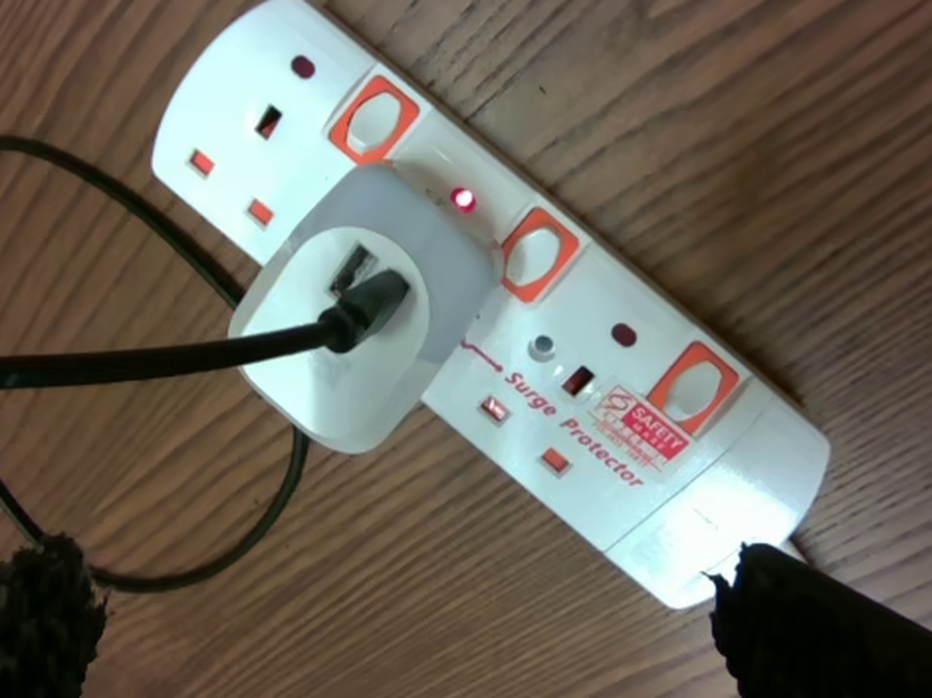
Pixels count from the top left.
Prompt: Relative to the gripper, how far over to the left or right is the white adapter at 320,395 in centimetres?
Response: 2.5 centimeters left

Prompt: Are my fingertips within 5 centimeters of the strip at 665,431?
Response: no

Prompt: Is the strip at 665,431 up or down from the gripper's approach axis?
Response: down

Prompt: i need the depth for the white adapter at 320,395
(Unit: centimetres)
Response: 15.5 centimeters

